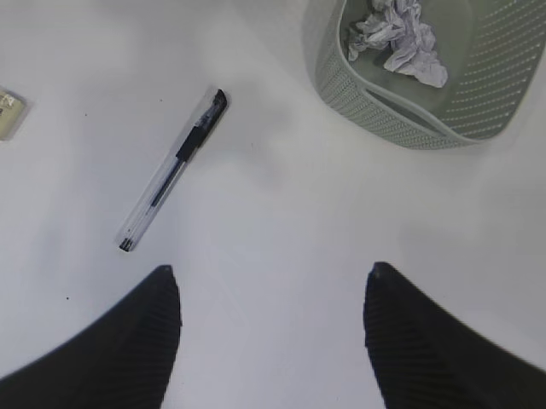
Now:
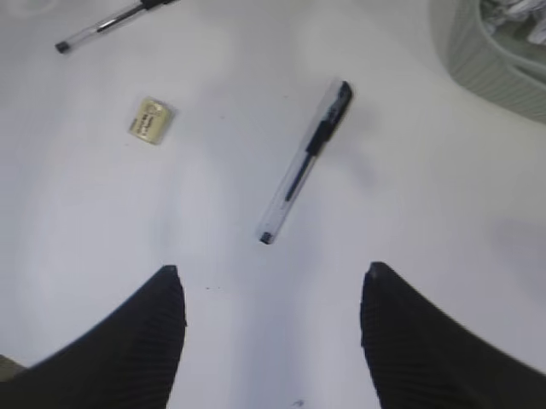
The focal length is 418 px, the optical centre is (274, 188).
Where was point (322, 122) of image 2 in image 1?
[195, 127]
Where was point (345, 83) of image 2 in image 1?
[220, 92]
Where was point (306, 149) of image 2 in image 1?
[177, 154]
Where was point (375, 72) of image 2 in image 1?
[250, 83]
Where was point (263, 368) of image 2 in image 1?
hidden
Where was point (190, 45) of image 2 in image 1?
[51, 33]
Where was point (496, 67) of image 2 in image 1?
[351, 90]
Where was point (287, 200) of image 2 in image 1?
[152, 205]
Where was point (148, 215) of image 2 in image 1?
out of view
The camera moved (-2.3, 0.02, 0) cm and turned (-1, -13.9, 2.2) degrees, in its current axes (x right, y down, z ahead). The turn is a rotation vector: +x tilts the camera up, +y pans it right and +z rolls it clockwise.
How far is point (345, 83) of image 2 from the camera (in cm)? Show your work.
Same point in image 1: (220, 92)
Lens distortion: small
Without the rotation = (220, 92) rotated by (1, 13.9, -2.2) degrees = (318, 85)
Shift in x = 318 - 345 = -27 px
Pixels from centre = 318 - 274 = 44 px
Depth = (focal length × move right - pixels from centre × move ahead) / shift = (418 × (-2.3) - 44 × 0) / (-27) = (-961.4 - 0) / (-27) = -961.4 / (-27) = 35.6 cm
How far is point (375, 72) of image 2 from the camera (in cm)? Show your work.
Same point in image 1: (250, 83)
Lens distortion: small
Without the rotation = (250, 83) rotated by (1, 13.9, -2.2) degrees = (348, 73)
Shift in x = 348 - 375 = -27 px
Pixels from centre = 348 - 274 = 74 px
Depth = (focal length × move right - pixels from centre × move ahead) / shift = (418 × (-2.3) - 74 × 0) / (-27) = (-961.4 - 0) / (-27) = -961.4 / (-27) = 35.6 cm
